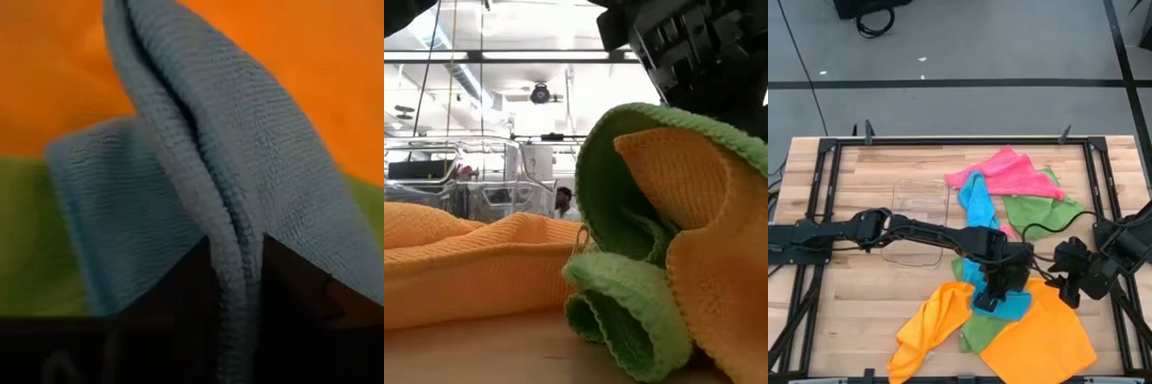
what's the in-plane offset to the blue towel located at (219, 187) from the tool tip's line
The move is 0.3 inches left and 1.0 inches up.
